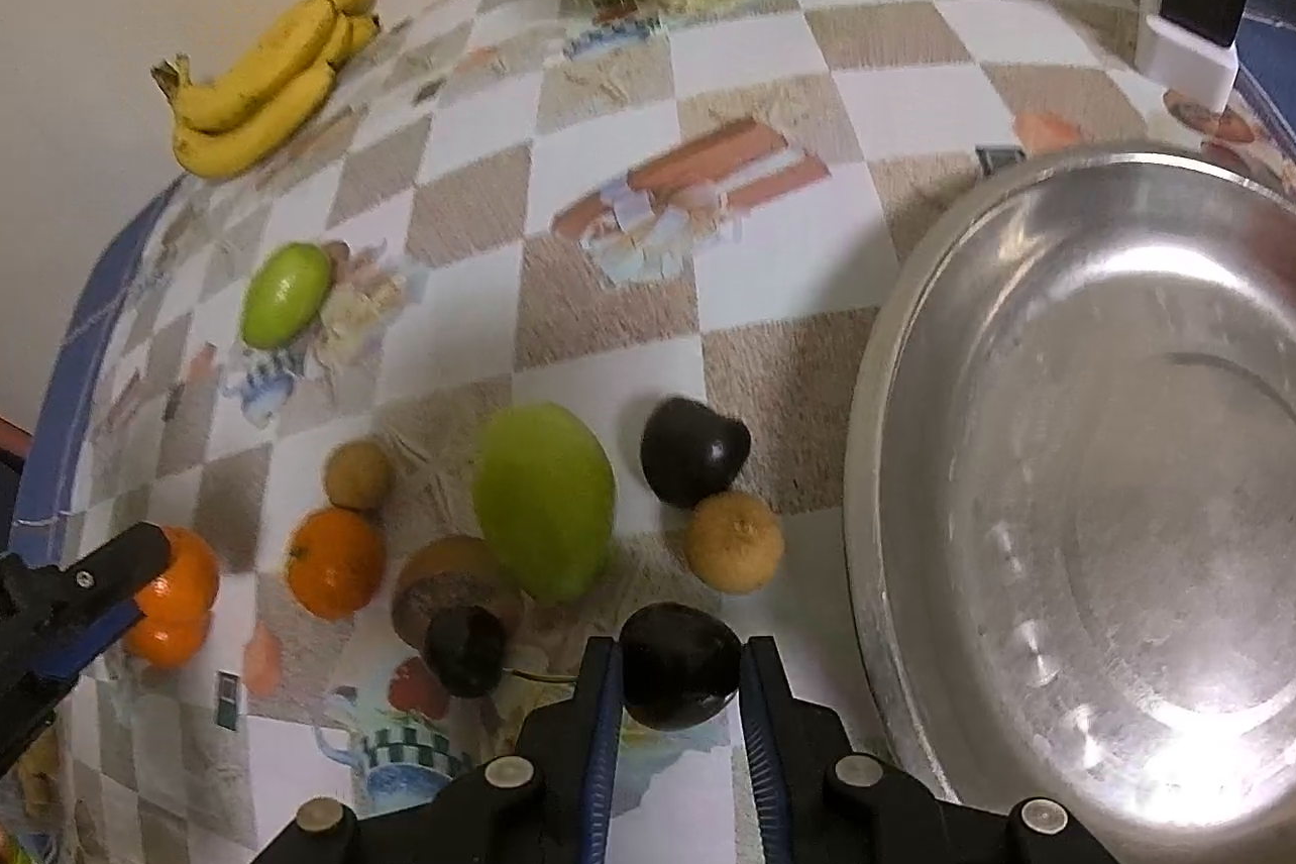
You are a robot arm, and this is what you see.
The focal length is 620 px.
does moving the brown round fruit located at (359, 474) to the steel bowl located at (1161, 534) mean bringing it closer to the camera or farther from the camera?
(A) farther (B) closer
(B) closer
is a 1 centimeter opening between the fingers wide enough for the dark fruit located at (695, 447)?
(A) Yes (B) No
(B) No
In the picture, is the brown round fruit located at (359, 474) further left or further right than the dark fruit located at (695, 447)?
(A) left (B) right
(A) left
Considering the location of the dark fruit located at (695, 447), what displacement along the camera's left/right, up/down and forward/back would the steel bowl located at (1161, 534) need to reach it?
(A) 13.0 centimeters left, 2.3 centimeters up and 2.4 centimeters forward (B) 13.0 centimeters right, 2.3 centimeters up and 2.4 centimeters forward (C) 13.0 centimeters right, 2.3 centimeters down and 2.4 centimeters forward (D) 13.0 centimeters left, 2.3 centimeters down and 2.4 centimeters forward
(A) 13.0 centimeters left, 2.3 centimeters up and 2.4 centimeters forward
